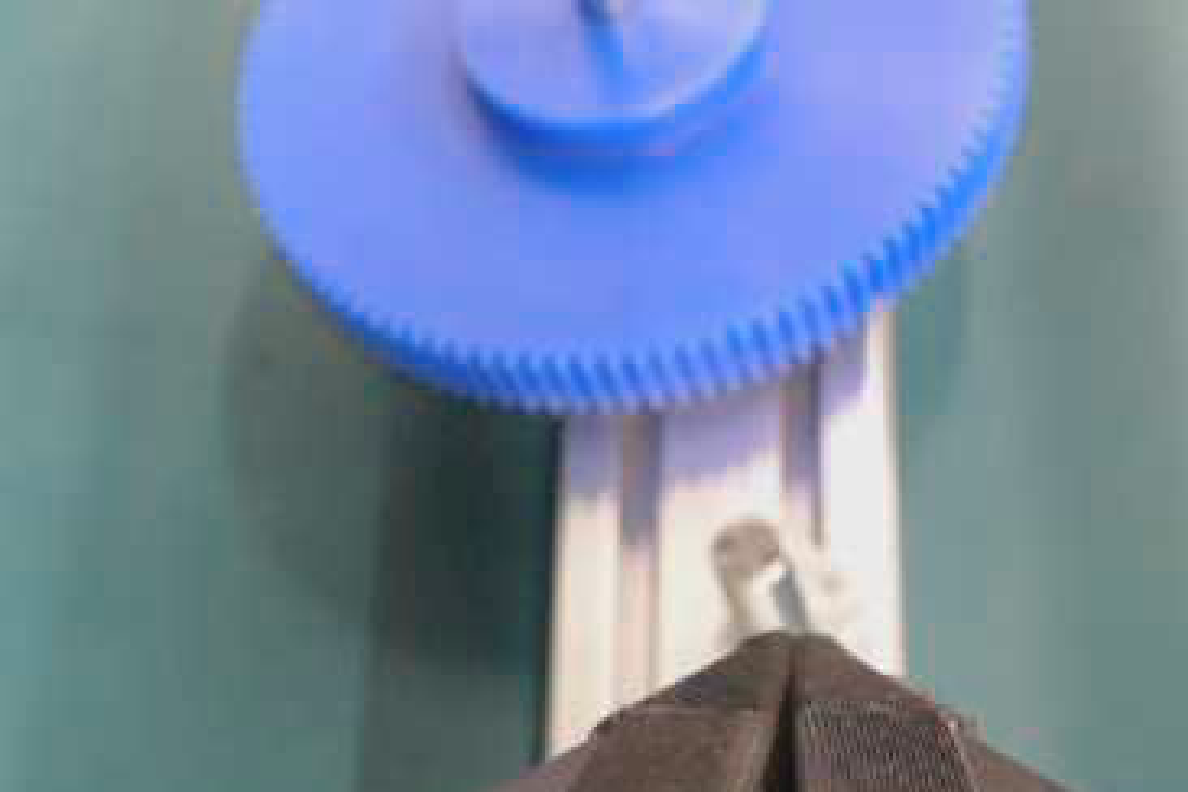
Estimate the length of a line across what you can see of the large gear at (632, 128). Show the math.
True span ≈ 15.5 cm
Edge pixels: (241, 128), (1017, 128)
Span in pixels = 1017 − 241 = 776 px
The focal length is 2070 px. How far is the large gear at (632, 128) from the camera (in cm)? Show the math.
Distance = focal length × true span / span in pixels = 2070 × 15.5 / 776 = 41.3 cm
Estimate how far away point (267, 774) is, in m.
0.406
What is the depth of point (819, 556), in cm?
37.4
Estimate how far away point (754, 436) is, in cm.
39.3
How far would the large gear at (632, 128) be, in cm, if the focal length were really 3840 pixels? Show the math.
Distance = focal length × true span / span in pixels = 3840 × 15.5 / 776 = 76.7 cm
